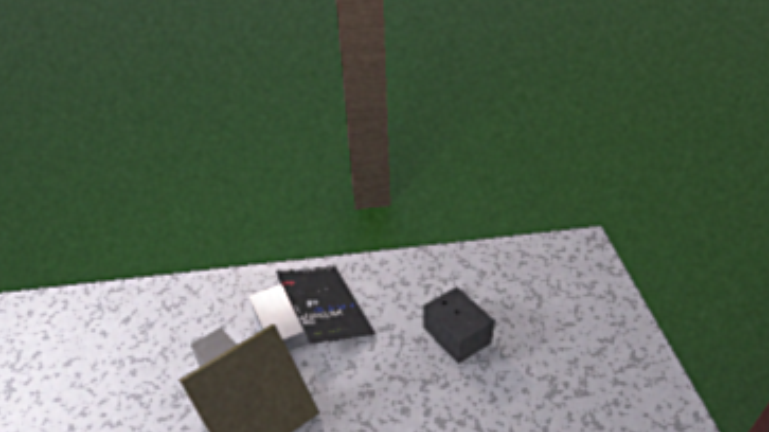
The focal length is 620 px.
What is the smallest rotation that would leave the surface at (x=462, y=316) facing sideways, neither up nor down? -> approximately 89°
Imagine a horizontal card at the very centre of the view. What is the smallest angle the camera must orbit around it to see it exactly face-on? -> approximately 50°
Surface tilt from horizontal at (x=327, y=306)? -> approximately 18°
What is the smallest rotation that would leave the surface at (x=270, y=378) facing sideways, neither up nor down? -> approximately 35°
